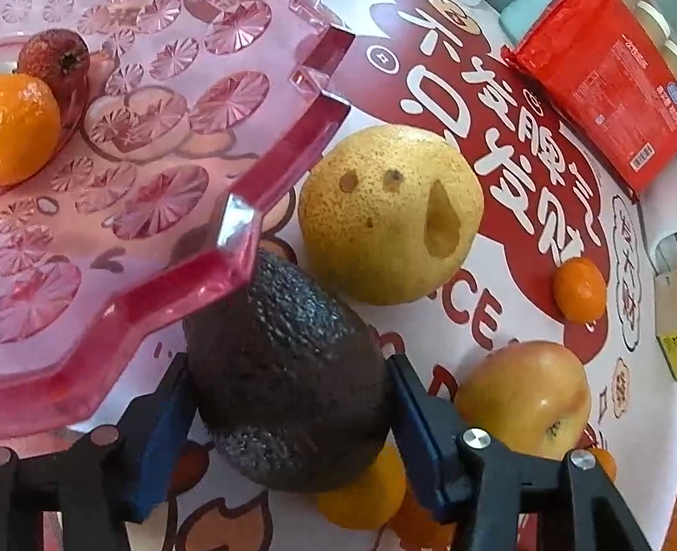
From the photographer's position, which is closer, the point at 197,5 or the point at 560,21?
the point at 197,5

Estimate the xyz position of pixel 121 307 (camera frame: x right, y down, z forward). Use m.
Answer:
(-0.038, 0.006, 0.059)

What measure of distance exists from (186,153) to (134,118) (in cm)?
4.8

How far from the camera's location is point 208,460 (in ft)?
0.385

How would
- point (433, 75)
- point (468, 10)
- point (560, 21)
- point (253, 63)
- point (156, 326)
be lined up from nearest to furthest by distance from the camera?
point (156, 326), point (253, 63), point (433, 75), point (560, 21), point (468, 10)

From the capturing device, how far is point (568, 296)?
0.734ft

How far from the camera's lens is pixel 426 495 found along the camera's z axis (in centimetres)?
7.3

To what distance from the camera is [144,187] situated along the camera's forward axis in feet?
0.324

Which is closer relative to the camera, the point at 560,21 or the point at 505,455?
the point at 505,455

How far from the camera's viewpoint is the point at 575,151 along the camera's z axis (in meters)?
0.359

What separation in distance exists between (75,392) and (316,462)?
0.199ft

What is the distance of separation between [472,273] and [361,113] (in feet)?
0.352

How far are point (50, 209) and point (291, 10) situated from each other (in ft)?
0.368

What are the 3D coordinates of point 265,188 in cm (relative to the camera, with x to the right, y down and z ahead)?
(-1.5, -1.9, 8.0)

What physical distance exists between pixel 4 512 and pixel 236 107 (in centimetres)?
12.2

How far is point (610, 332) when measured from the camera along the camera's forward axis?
0.938 feet

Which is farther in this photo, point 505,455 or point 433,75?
point 433,75

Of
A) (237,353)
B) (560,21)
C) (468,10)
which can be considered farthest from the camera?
(468,10)

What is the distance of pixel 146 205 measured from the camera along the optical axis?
0.296 ft

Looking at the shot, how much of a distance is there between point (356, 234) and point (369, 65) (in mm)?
161

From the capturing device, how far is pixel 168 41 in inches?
5.15

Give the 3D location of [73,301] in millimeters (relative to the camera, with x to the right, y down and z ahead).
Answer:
(-53, 6, 64)

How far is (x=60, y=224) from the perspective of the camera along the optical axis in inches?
3.78
